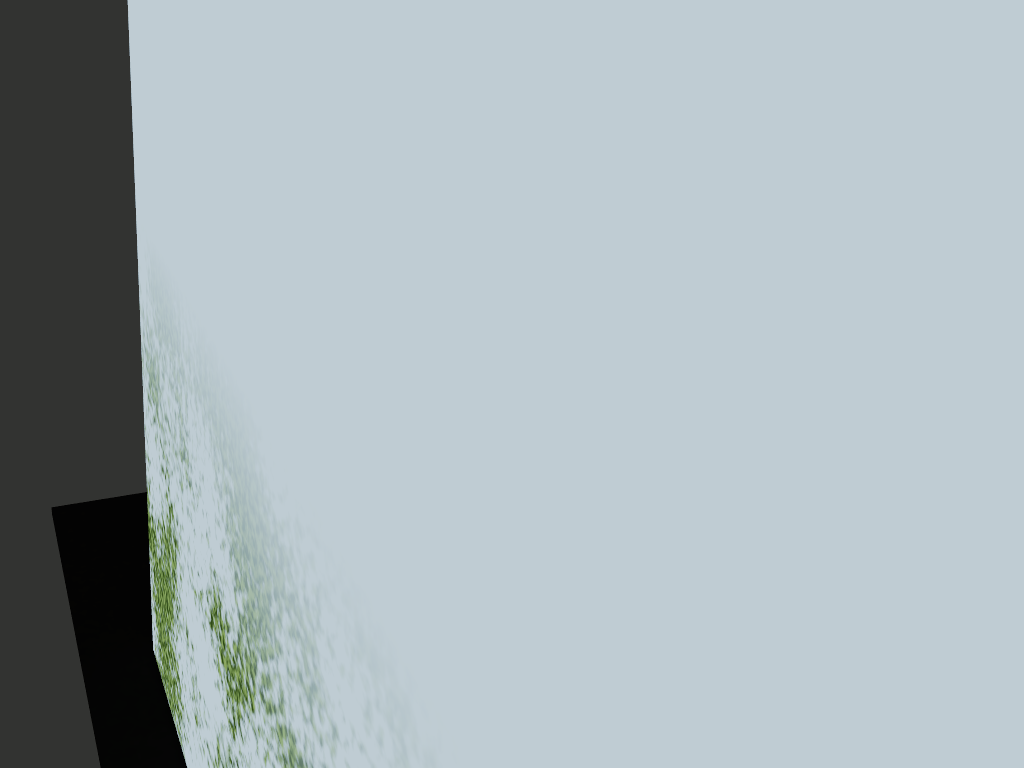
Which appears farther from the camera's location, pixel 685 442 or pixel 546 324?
pixel 546 324

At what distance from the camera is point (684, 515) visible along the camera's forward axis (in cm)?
75.1

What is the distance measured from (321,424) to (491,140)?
0.78 metres

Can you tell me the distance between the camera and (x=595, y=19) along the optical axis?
2.565 ft

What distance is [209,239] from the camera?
2159mm

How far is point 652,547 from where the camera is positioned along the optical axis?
2.603 feet

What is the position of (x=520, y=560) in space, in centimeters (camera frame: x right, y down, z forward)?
(1.0, 20.8, 100.3)

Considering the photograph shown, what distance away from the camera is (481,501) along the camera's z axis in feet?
3.51

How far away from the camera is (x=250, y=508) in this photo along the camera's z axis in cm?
209.5

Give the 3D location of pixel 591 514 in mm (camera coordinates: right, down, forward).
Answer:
(81, 134, 871)

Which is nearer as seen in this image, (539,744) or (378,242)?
(539,744)

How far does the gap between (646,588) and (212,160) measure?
1671mm

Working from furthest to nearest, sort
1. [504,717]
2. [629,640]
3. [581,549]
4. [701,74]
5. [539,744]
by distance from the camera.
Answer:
[504,717] > [539,744] > [581,549] > [629,640] > [701,74]

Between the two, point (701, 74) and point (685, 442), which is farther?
point (685, 442)

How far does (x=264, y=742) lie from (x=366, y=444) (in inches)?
49.97

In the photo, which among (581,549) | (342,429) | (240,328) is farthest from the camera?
(240,328)

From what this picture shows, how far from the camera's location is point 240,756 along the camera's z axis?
2.52 metres

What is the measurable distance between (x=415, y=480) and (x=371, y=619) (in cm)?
35.5

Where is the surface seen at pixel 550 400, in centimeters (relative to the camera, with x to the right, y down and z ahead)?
(4.1, 1.8, 91.3)

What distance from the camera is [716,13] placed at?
0.66 metres

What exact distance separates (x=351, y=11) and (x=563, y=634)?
92.9 centimetres

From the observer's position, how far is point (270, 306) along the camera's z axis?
176.4cm

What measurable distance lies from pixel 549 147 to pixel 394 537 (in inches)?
27.62
